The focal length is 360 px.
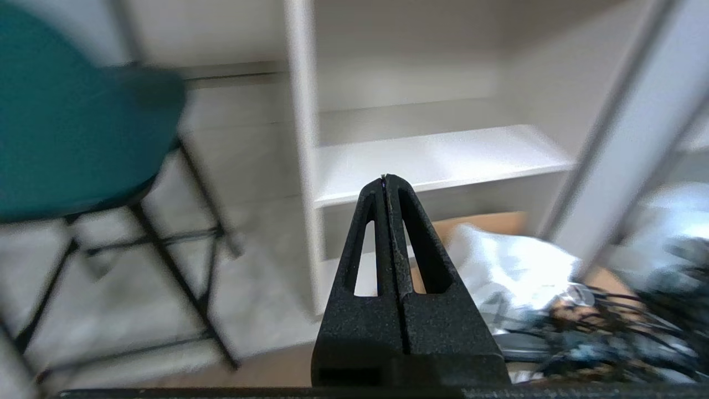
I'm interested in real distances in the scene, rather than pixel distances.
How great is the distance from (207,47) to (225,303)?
164.6 centimetres

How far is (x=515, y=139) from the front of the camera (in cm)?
80.8

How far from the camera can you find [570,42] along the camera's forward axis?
0.717 metres

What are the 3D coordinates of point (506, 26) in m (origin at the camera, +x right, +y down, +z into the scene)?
(0.367, -0.427, 0.869)

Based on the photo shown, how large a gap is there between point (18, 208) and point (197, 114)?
1486mm

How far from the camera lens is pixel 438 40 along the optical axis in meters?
0.853

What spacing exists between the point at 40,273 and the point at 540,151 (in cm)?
143.6

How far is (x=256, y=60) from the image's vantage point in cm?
214.6

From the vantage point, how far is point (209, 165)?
1502 mm

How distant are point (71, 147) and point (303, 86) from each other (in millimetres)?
296

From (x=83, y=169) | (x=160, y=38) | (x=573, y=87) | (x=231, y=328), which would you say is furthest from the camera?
(x=160, y=38)

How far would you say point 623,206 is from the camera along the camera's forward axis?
72.8 cm

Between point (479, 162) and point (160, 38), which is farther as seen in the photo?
point (160, 38)

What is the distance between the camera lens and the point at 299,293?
40.60 inches

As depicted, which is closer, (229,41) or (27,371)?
(27,371)

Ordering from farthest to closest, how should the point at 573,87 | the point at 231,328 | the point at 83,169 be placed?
1. the point at 231,328
2. the point at 573,87
3. the point at 83,169

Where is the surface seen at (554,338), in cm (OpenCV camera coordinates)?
(32.6, 22.6, 58.8)

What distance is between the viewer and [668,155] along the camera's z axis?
2.017ft

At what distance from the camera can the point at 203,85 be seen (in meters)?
2.097

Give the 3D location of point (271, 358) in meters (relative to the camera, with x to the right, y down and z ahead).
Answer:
(-0.213, 0.390, 0.891)

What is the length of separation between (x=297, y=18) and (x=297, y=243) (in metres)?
0.837

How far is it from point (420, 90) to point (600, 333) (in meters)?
0.652
